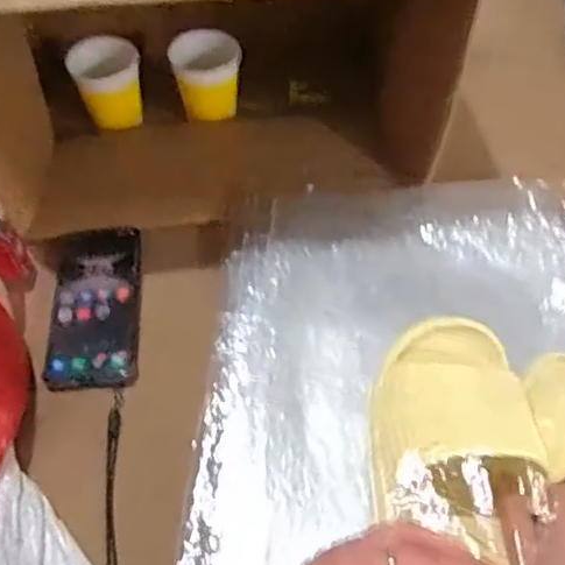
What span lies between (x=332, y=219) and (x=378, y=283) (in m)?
0.081

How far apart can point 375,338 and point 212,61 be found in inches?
13.25

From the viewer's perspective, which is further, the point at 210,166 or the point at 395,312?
the point at 210,166

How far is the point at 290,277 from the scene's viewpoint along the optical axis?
61.4 cm

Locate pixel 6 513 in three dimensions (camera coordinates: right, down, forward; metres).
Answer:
(-0.197, 0.165, 0.483)

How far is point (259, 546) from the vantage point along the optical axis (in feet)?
1.572

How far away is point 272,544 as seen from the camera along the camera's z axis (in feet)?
1.573

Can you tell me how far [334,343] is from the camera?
0.580 m

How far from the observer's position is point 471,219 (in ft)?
2.134

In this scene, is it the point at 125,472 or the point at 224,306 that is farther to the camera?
the point at 224,306

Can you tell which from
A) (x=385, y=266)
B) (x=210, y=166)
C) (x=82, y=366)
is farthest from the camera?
(x=210, y=166)

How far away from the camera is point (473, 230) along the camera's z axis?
2.118 feet

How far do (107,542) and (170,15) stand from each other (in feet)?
1.698

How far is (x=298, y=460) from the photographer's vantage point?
0.516 metres

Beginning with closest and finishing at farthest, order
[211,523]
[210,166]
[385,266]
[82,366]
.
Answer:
[211,523]
[82,366]
[385,266]
[210,166]

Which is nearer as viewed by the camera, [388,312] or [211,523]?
[211,523]

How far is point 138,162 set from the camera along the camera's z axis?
2.446 ft

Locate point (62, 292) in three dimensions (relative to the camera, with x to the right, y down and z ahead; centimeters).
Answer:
(-19.9, 0.9, 61.1)

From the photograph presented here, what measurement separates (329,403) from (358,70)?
0.360 metres

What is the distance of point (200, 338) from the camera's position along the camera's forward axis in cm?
58.0

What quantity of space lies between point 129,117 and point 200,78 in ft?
0.289

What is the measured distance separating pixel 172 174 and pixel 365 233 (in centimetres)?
24.1

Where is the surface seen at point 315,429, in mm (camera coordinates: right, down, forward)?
(25, 115, 531)
